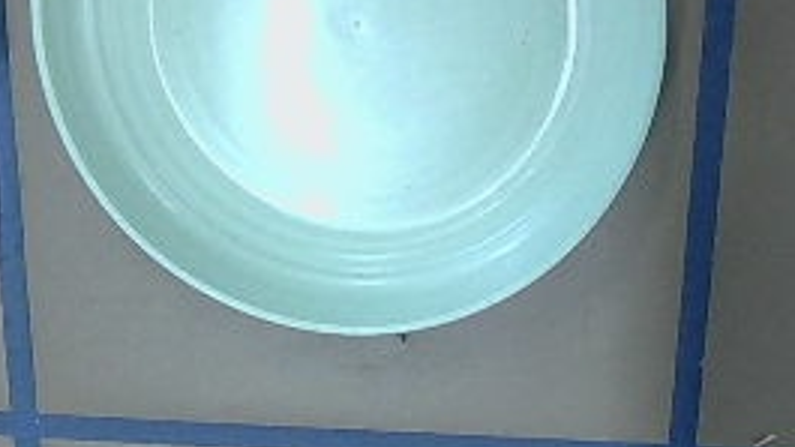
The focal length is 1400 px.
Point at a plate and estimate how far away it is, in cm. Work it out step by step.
Position in the image: (349, 10)
Endpoints: (31, 12), (664, 12)
Apparent size = 664 - 31 = 633 px
Actual size ~ 19.6 cm
Depth = focal length * actual size / apparent size = 1400 * 19.6 / 633 = 43.3 cm
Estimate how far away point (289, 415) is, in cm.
50.4
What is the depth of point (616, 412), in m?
0.50
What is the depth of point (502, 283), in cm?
46.0
